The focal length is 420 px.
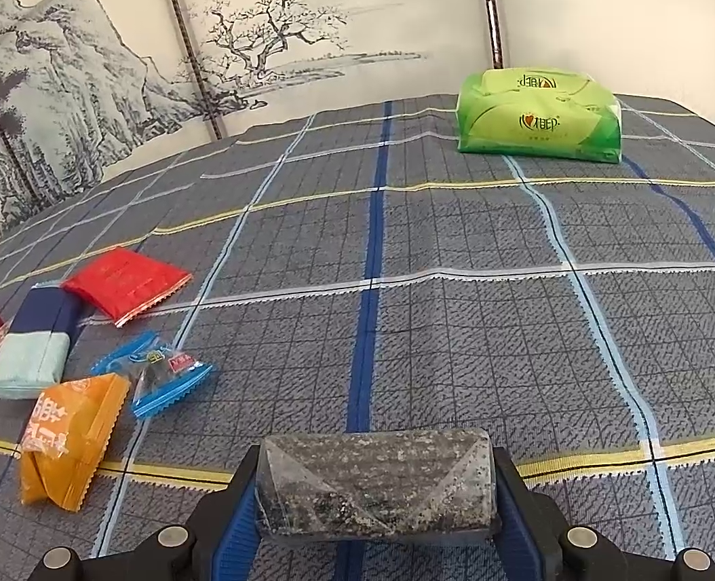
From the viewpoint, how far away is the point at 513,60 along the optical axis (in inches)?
21.93

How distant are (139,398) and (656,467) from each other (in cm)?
20.1

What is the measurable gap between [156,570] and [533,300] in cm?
17.6

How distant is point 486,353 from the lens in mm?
160

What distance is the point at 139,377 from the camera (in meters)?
0.173

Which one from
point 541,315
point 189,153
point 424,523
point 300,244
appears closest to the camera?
point 424,523

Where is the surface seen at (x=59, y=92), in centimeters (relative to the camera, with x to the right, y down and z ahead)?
(-59.2, -41.9, 60.9)

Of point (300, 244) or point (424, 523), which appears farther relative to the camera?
point (300, 244)

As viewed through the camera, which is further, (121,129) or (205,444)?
(121,129)

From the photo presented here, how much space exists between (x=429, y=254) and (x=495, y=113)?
6.13 inches

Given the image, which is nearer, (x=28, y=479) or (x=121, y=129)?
(x=28, y=479)

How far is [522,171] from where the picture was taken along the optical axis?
0.286m

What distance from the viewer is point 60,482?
0.131 metres

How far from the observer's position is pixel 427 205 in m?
0.265

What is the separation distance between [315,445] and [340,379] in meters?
0.069

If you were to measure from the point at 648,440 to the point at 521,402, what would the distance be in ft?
0.165

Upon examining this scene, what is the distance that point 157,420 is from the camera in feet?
0.554

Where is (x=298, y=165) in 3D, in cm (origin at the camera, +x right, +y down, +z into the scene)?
(-5.5, -11.8, 38.0)

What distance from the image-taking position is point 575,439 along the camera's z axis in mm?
121

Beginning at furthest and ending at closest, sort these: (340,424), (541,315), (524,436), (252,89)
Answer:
1. (252,89)
2. (541,315)
3. (340,424)
4. (524,436)

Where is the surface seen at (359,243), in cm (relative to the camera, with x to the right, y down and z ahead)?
(0.1, -2.8, 24.4)

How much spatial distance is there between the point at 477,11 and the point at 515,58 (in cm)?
9.5

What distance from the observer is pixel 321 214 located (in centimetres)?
28.6
